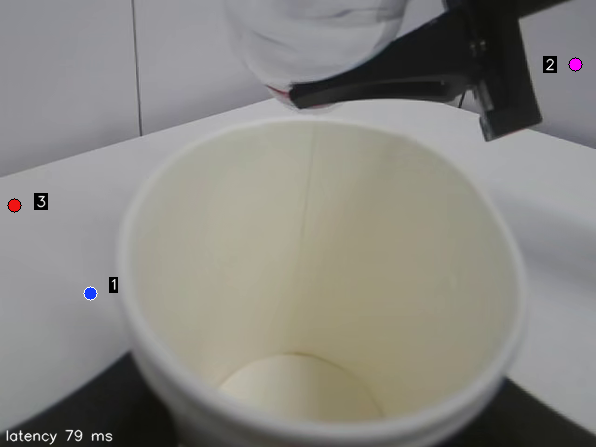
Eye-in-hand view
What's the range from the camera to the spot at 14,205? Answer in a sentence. I'd say 12.0 inches.
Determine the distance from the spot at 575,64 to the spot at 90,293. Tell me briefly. Best guess: 22.8 inches.
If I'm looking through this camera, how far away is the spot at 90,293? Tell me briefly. Depth: 9.6 inches.
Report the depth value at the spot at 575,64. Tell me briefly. 21.7 inches from the camera.
